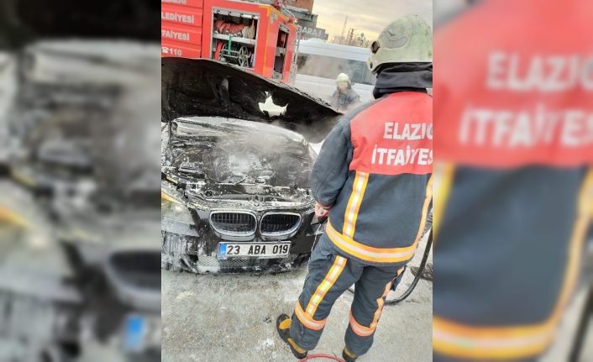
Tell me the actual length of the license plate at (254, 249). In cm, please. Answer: It's about 46.0 centimetres long.
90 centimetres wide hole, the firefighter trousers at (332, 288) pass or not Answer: Yes.
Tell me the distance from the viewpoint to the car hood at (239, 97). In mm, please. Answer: It's roughly 3654 millimetres from the lens.
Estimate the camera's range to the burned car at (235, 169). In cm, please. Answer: The depth is 312.1 centimetres.
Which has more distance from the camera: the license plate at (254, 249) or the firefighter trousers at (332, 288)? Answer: The license plate lies farther out.
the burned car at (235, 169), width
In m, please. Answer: 1.566 metres, roughly.
